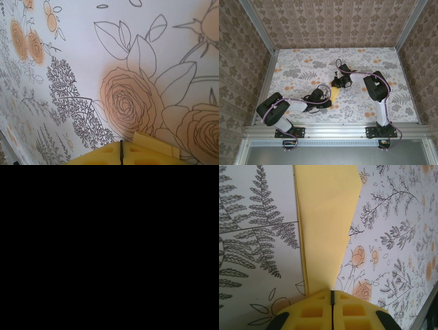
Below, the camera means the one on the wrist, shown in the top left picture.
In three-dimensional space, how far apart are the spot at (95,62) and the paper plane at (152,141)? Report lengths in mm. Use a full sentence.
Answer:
A string stretched from the spot at (95,62) to the paper plane at (152,141) would measure 50 mm.
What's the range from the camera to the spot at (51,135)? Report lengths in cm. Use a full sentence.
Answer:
Relative to the camera, the spot at (51,135) sits at a depth of 18.1 cm.
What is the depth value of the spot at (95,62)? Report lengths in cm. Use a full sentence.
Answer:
The spot at (95,62) is at a depth of 9.1 cm.
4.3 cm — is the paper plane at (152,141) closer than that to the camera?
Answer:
nope
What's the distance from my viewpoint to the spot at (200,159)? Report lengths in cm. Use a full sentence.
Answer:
The depth of the spot at (200,159) is 6.0 cm.
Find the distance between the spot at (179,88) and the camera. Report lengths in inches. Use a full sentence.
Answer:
Measured from the camera, the spot at (179,88) is 2.3 in away.
